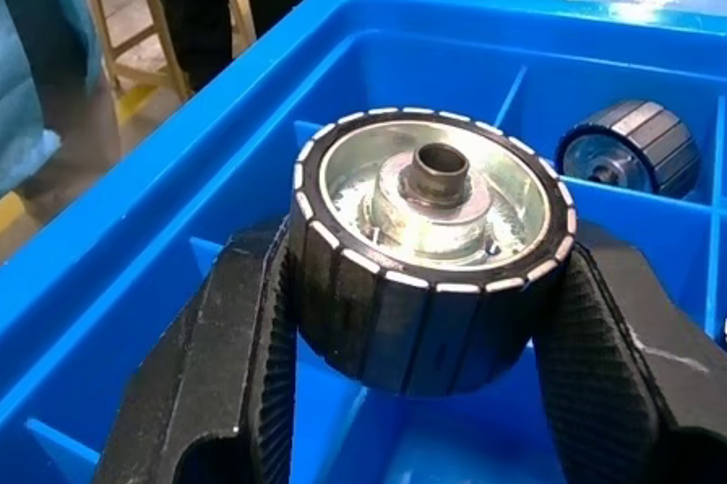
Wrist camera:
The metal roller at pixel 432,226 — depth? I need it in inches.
3
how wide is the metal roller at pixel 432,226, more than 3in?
no
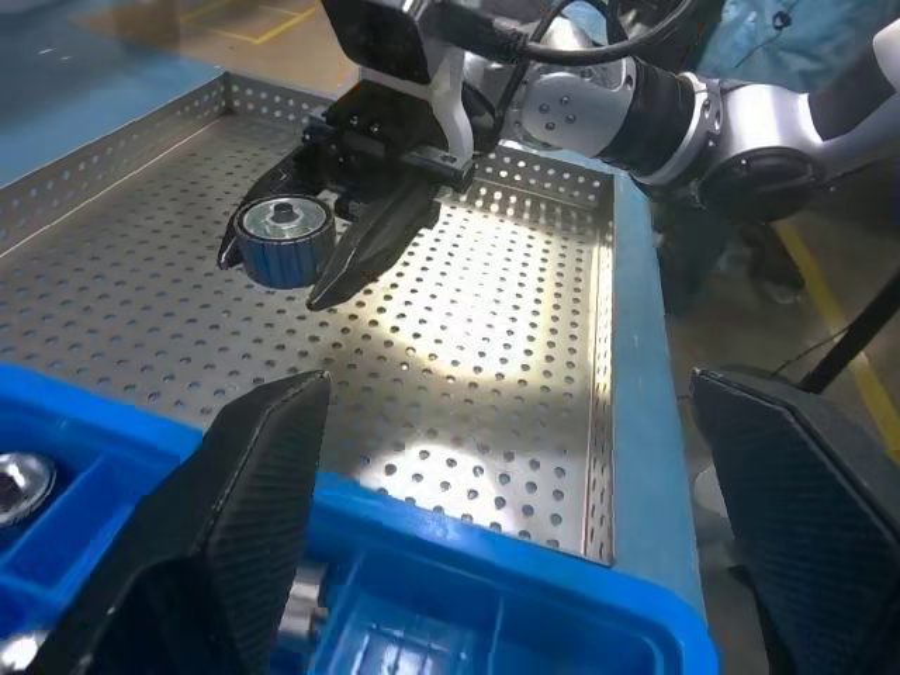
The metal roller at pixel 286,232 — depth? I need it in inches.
8
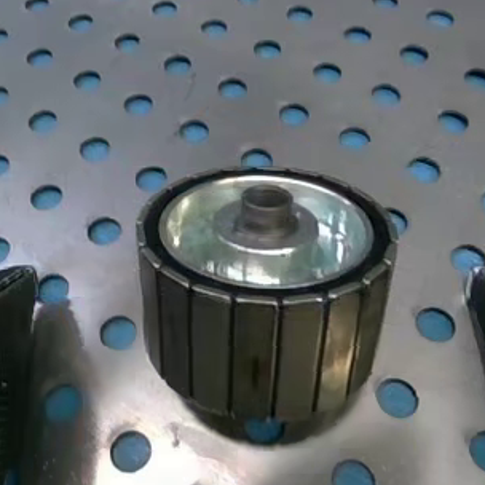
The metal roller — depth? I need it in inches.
3
